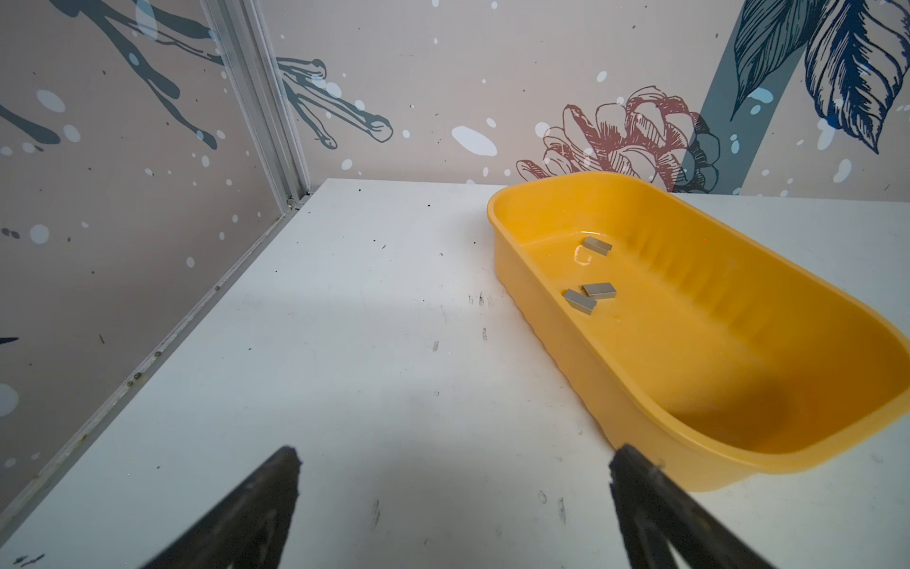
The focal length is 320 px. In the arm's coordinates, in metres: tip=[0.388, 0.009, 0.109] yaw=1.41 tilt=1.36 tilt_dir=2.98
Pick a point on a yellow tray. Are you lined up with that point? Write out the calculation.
Yellow tray: at (690, 345)
Spot straight below the gripper: (452, 558)
Offset right in the image ≈ 0.181 m
Offset up in the image ≈ 0.115 m
Image right, in the arm's axes = (cos(yaw), sin(yaw)) = (cos(1.41), sin(1.41)) = (0.160, 0.987)
Image up, in the arm's axes = (-sin(yaw), cos(yaw)) = (-0.987, 0.160)
Move = offset right × image right + offset up × image up = 0.181 × (0.160, 0.987) + 0.115 × (-0.987, 0.160) = (-0.085, 0.197) m
Target = tip + move = (0.388, 0.009) + (-0.085, 0.197) = (0.303, 0.206) m
Length of the move = √((-0.085)² + 0.197²) = 0.215 m
Lined up (within 0.02 m)? 0.215 ≥ 0.02, so no
